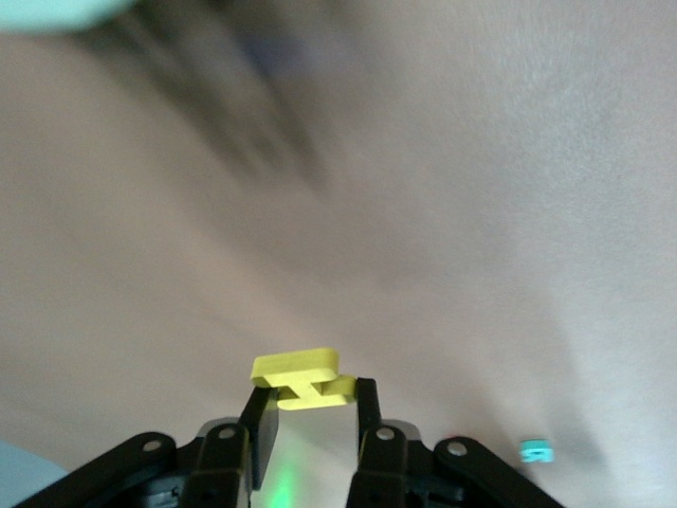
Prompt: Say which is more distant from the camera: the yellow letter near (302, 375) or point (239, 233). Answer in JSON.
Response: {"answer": "point (239, 233)"}

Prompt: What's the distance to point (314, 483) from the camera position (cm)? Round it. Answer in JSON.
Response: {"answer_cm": 57}

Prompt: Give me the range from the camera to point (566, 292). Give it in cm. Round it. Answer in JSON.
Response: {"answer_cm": 24}

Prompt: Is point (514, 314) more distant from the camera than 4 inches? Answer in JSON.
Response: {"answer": true}

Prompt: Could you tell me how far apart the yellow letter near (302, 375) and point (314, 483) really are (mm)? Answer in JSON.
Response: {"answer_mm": 516}

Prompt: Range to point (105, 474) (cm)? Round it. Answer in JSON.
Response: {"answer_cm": 10}

